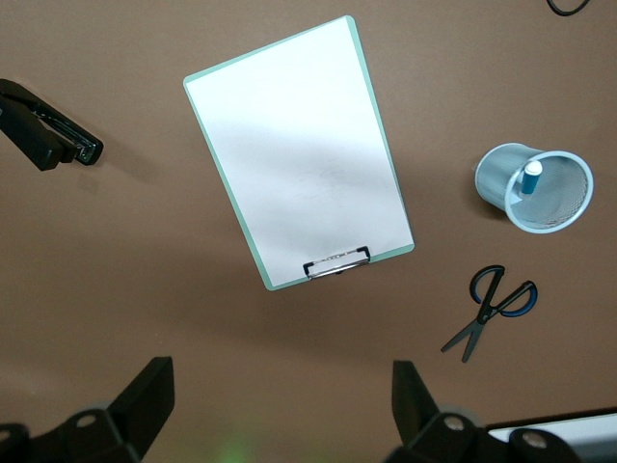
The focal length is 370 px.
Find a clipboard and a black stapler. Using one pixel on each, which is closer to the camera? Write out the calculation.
Clipboard: pixel (287, 113), depth ~ 47.3 cm
Black stapler: pixel (48, 137), depth ~ 42.9 cm
Compare the depths: 42.9 < 47.3
Closer: black stapler
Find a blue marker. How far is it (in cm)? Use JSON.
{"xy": [534, 166], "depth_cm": 36.7}
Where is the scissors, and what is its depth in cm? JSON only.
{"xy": [487, 311], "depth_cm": 54.2}
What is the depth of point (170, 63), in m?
0.464
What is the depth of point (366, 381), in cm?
59.8
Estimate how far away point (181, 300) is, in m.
0.570
